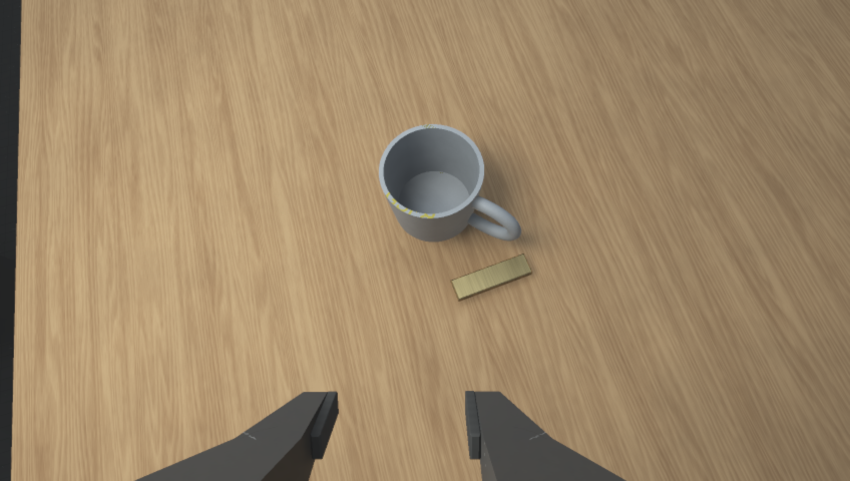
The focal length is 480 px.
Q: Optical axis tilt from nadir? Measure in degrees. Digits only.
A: 20
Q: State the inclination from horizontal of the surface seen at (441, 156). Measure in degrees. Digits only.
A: 86
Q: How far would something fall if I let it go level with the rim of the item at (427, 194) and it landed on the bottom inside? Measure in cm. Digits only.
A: 6.0
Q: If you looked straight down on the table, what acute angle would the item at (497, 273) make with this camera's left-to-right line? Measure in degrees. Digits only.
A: 20
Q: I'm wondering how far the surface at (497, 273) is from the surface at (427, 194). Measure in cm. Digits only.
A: 9.0
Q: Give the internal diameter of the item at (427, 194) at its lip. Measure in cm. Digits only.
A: 7.0
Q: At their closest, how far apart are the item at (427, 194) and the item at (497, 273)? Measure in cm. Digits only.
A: 1.7
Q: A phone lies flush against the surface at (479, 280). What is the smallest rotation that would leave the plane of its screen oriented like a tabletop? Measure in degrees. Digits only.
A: 0
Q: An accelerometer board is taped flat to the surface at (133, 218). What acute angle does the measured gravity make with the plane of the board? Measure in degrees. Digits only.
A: 90
